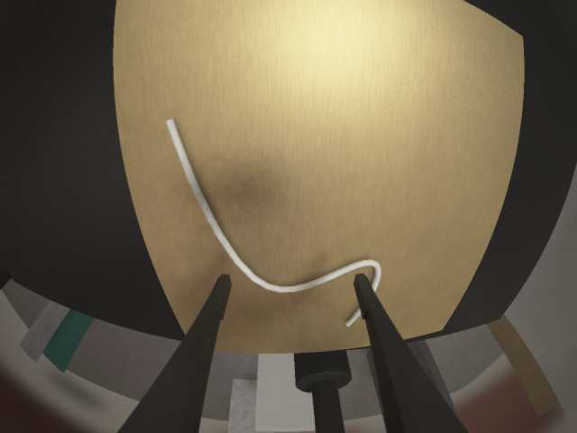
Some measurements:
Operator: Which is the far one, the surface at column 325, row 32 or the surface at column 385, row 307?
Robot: the surface at column 385, row 307
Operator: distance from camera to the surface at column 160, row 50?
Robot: roughly 12.2 cm
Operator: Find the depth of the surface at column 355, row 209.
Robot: roughly 18.5 cm
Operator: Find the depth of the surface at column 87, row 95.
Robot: roughly 12.8 cm
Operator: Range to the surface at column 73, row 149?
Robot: roughly 14.8 cm
